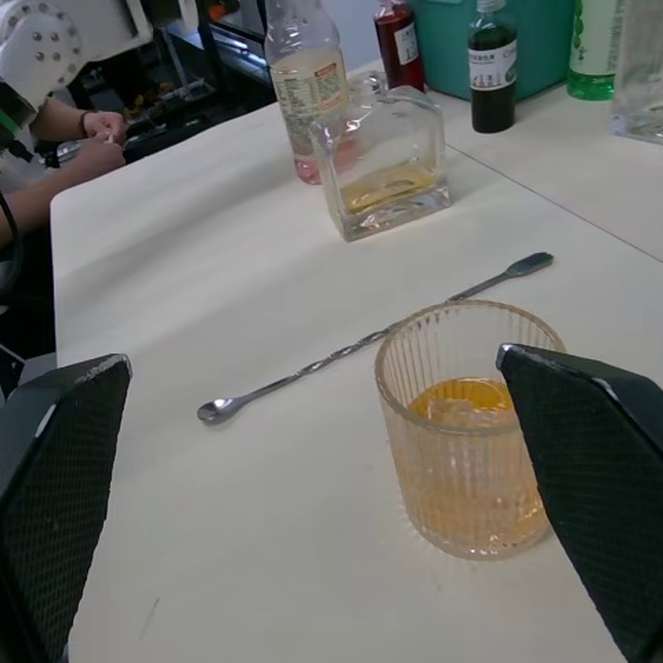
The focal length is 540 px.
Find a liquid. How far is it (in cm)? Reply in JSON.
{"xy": [471, 496], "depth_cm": 20.0}
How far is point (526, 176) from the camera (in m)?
0.431
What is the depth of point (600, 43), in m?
0.452
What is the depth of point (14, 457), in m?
0.061
